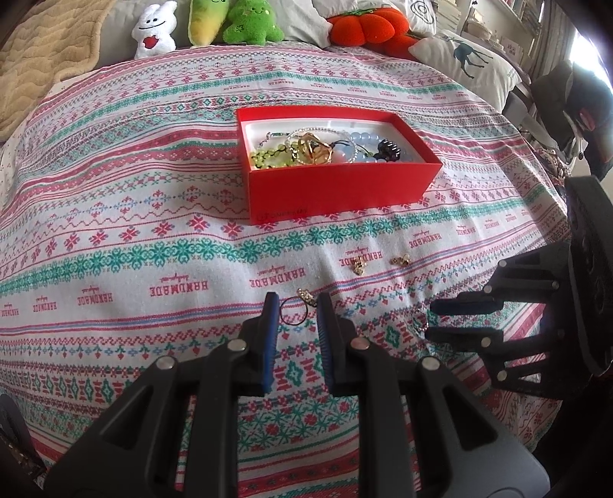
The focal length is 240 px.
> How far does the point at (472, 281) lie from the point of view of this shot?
17.7 centimetres
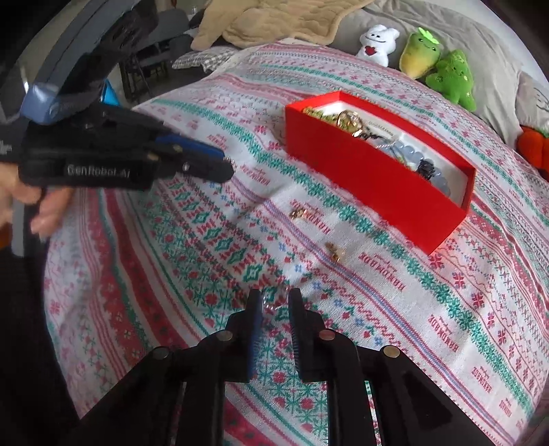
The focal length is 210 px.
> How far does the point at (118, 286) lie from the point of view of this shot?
12.2 centimetres
